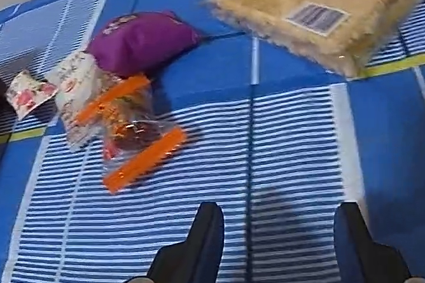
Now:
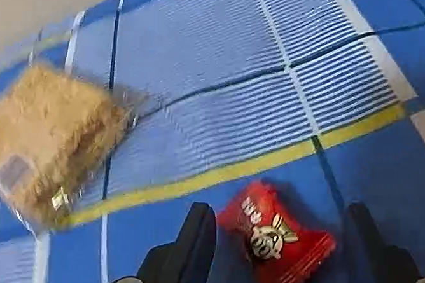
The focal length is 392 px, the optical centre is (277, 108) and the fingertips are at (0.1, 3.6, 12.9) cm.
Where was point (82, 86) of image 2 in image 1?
out of view
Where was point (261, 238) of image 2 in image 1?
out of view
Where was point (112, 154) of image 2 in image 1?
[402, 25]
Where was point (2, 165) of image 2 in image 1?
[294, 13]
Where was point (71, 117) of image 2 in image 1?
out of view
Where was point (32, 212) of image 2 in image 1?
[340, 57]
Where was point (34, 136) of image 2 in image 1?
out of view
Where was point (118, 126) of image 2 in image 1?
[408, 3]
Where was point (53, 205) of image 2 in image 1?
[356, 55]
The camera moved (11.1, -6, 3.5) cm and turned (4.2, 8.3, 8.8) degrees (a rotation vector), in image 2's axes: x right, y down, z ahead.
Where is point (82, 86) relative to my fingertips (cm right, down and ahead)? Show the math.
Same point in image 1: out of view, so can't triangulate
Depth by eye ~ 18.3 cm
Right of the camera ~ -10.0 cm
Down from the camera ~ -1.1 cm
From the fingertips = (right, down, depth) - fingertips = (-10.0, -1.1, 18.3) - (0.1, 3.6, 12.9) = (-10.1, -4.7, 5.4) cm
Would closing now pinch that exact spot? no
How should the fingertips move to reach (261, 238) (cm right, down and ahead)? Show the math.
Same point in image 1: out of view, so can't triangulate
Depth by eye ~ 12.2 cm
Right of the camera ~ -0.5 cm
Down from the camera ~ 4.2 cm
From the fingertips = (right, down, depth) - fingertips = (-0.5, 4.2, 12.2) - (0.1, 3.6, 12.9) = (-0.6, 0.6, -0.7) cm
Would closing now pinch that exact spot? yes
